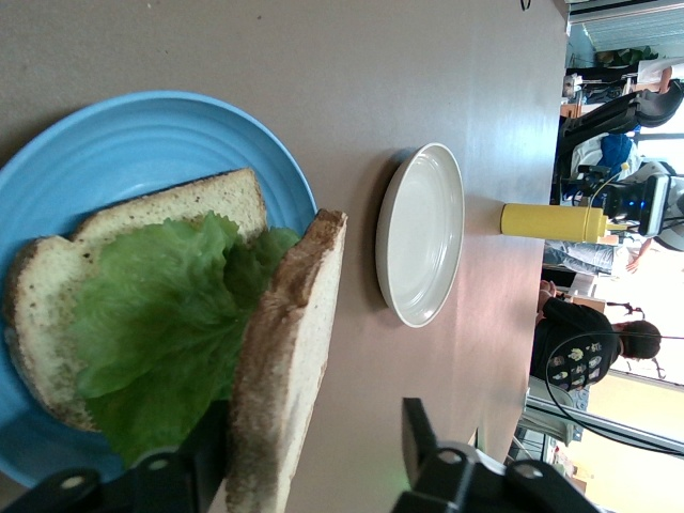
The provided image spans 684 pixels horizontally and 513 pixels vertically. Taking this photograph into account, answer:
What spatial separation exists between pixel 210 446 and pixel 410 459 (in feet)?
0.21

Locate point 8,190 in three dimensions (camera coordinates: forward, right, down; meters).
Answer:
(0.144, -0.118, -0.025)

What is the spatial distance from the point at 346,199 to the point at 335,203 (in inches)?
0.71

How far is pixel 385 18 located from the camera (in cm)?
36.4

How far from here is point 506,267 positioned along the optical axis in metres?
0.87

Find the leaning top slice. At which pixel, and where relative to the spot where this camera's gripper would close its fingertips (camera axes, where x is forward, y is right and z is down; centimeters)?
(280, 374), offset (-4.0, -0.9, -2.8)

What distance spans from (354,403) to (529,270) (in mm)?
861

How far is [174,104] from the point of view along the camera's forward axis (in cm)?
18.6

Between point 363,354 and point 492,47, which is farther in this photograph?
point 492,47

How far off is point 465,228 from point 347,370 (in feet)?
1.06

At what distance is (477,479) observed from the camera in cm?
10.5

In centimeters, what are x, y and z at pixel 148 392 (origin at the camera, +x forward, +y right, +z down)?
(18.5, -8.9, 5.9)

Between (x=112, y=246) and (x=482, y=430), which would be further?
(x=482, y=430)

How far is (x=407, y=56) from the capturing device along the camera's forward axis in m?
0.41

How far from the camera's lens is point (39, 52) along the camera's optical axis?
16.4 centimetres

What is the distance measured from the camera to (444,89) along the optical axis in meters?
0.49

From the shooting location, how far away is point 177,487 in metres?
0.10
